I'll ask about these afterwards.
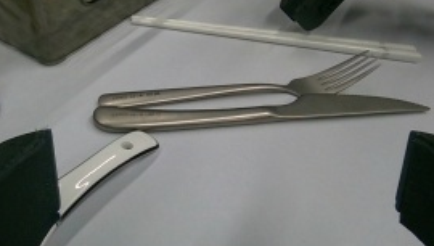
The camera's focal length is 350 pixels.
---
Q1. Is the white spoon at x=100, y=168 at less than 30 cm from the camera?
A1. Yes

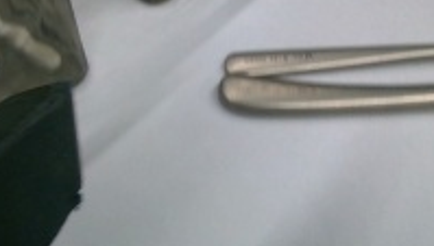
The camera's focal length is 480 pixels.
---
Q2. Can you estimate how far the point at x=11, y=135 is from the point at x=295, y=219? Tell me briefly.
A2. Just about 11.9 cm.

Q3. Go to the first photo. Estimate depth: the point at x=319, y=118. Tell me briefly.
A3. 24.1 cm from the camera.

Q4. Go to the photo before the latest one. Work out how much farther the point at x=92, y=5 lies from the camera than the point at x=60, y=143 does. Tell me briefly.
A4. Roughly 4.6 cm farther from the camera.

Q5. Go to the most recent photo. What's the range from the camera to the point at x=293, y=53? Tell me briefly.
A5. 20.9 cm or so.

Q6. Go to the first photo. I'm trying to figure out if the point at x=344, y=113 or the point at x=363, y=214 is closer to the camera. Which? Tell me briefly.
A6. It's the point at x=363, y=214.

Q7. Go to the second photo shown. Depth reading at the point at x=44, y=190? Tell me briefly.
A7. The depth is 8.1 cm.

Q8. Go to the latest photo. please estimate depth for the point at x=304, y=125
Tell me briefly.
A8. The point at x=304, y=125 sits about 19.2 cm away.

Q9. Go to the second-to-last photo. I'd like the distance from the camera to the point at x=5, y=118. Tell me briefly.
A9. It's about 19.7 cm away.

